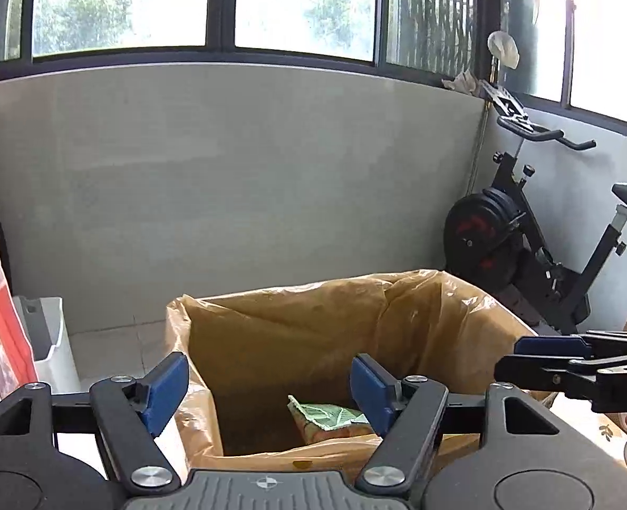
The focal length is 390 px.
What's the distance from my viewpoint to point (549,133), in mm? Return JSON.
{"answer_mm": 1160}
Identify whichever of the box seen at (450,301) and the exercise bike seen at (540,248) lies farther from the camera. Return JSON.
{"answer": "exercise bike"}
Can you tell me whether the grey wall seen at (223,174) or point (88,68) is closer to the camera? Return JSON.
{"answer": "point (88,68)"}
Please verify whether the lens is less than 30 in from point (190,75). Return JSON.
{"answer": false}
